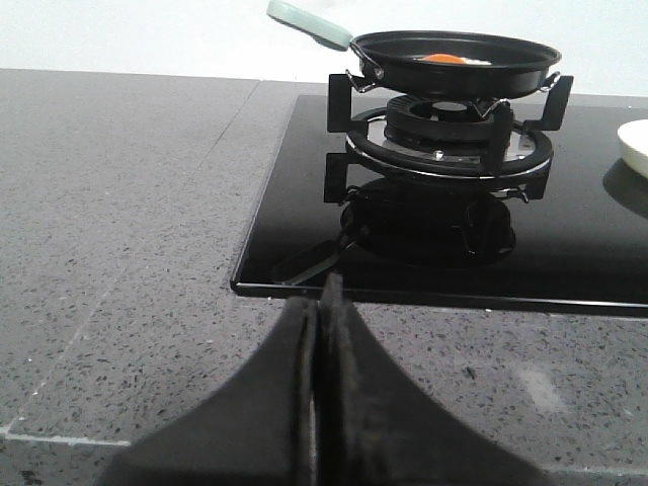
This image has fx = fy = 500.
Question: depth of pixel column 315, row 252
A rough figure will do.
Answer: 11 inches

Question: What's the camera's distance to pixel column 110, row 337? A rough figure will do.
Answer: 8 inches

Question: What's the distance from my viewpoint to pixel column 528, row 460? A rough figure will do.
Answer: 7 inches

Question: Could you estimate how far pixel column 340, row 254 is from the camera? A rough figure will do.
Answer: 11 inches

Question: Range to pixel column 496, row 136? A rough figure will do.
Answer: 14 inches

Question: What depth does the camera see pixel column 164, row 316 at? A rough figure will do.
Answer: 9 inches

